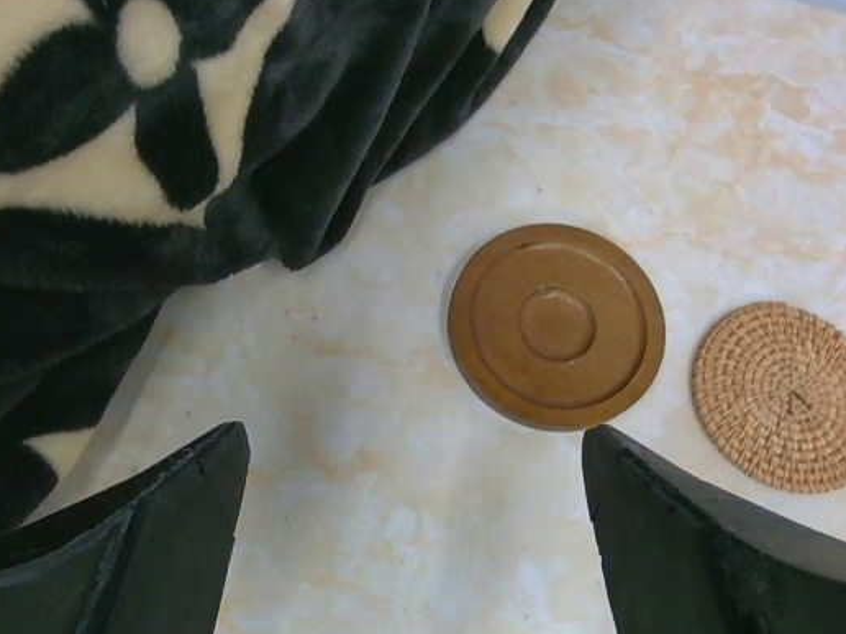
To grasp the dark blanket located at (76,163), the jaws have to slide left.
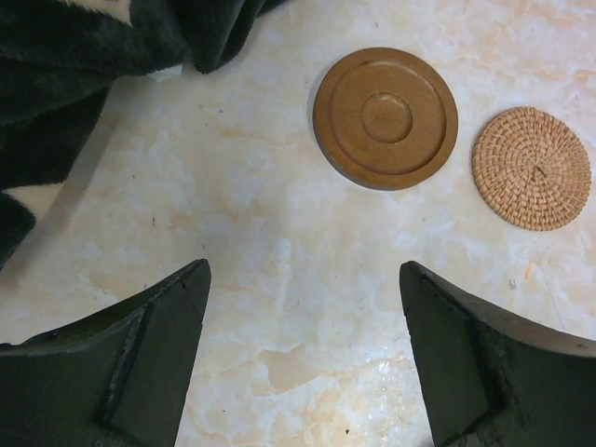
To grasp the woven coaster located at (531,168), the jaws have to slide right.
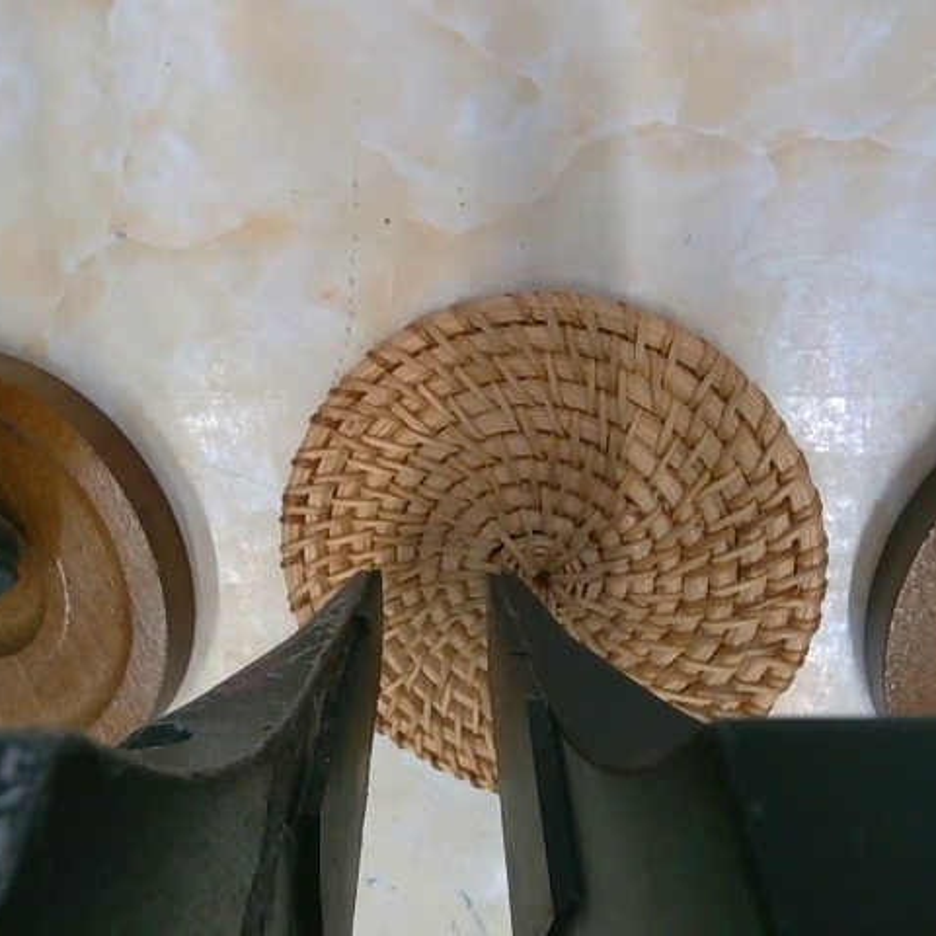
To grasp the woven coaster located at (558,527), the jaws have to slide right.
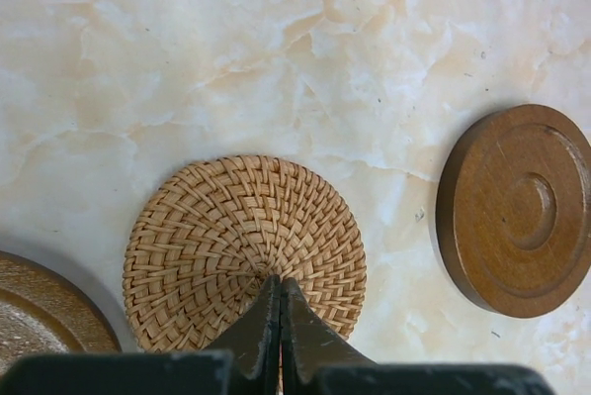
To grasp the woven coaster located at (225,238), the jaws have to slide left.
